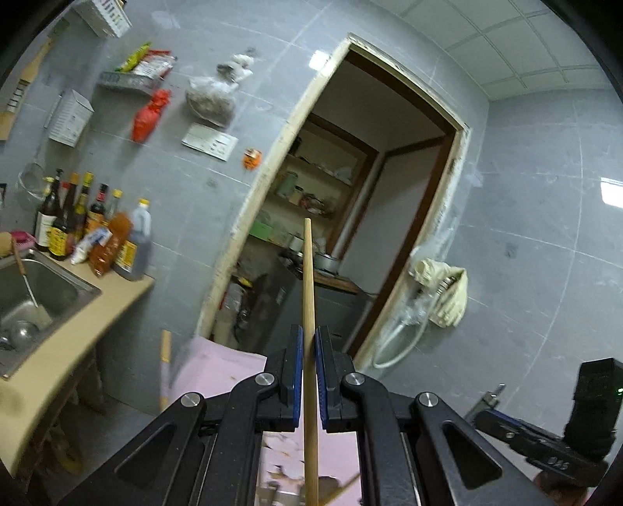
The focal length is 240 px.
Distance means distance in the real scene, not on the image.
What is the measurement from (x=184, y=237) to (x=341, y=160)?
1814 millimetres

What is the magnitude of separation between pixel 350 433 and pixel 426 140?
178.0cm

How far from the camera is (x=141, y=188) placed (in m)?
0.62

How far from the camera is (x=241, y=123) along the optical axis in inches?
25.83

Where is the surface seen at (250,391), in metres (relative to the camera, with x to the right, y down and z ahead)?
(-0.019, 0.040, 0.072)

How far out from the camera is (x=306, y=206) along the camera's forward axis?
207.8 cm

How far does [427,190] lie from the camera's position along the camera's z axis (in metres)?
1.01

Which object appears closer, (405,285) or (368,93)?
(405,285)

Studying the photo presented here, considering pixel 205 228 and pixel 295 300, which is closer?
pixel 205 228

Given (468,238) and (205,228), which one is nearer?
(205,228)

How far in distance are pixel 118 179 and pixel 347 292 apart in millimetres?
1244

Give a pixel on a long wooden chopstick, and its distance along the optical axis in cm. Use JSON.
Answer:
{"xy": [308, 280], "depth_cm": 14.6}

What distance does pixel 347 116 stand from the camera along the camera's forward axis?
1780mm

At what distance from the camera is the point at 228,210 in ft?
2.40

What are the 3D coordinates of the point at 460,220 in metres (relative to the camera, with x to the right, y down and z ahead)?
(0.707, -0.239, 0.934)

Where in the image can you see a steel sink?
(58, 285)

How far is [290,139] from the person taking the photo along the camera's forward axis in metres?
0.72

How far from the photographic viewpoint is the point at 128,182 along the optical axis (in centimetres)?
60.3

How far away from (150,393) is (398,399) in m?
1.16

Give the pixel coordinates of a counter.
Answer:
(70, 350)
